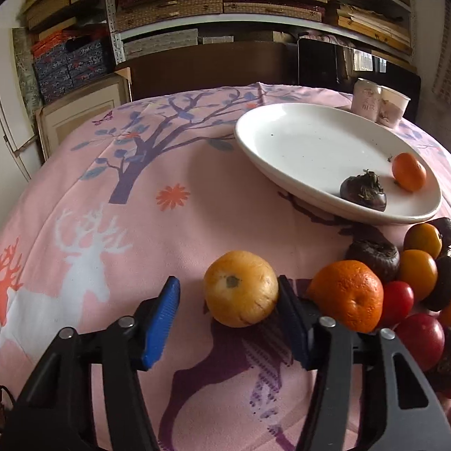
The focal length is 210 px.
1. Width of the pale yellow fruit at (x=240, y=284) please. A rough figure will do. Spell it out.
Four centimetres.
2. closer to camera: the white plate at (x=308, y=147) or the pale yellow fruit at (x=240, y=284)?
The pale yellow fruit.
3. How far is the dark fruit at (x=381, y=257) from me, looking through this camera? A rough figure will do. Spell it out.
Eleven centimetres.
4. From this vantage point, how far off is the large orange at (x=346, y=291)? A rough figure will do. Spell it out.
Nine centimetres.
